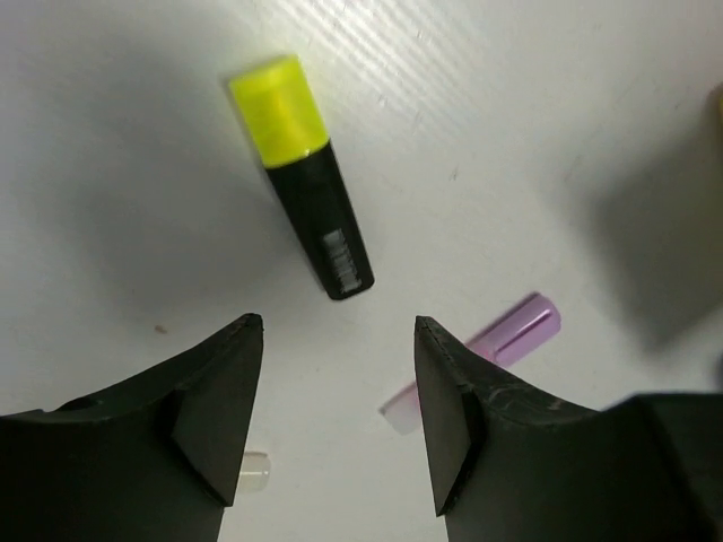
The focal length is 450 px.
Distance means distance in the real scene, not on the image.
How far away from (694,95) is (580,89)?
0.07 m

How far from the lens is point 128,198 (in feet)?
0.56

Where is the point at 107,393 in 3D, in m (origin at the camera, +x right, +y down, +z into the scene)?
(-0.046, 0.022, 0.082)

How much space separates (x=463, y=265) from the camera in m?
0.23

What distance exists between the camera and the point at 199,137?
16.8 centimetres

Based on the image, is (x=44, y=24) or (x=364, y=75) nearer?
(x=44, y=24)

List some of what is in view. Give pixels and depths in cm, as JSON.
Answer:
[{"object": "black pen", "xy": [299, 175], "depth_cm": 16.9}]

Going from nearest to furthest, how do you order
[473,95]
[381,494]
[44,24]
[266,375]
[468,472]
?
[468,472] < [44,24] < [473,95] < [266,375] < [381,494]

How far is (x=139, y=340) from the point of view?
20.5cm

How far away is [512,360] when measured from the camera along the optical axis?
0.842 ft

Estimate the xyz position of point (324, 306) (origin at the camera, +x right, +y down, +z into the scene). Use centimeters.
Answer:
(-1.4, 1.6, 22.2)

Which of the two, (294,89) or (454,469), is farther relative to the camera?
(294,89)

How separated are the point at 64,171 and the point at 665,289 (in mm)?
337

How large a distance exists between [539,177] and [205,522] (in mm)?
201

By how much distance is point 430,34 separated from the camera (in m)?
0.17

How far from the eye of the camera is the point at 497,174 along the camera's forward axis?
0.689 ft

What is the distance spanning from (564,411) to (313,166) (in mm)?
128

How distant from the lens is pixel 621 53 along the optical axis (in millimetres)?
195
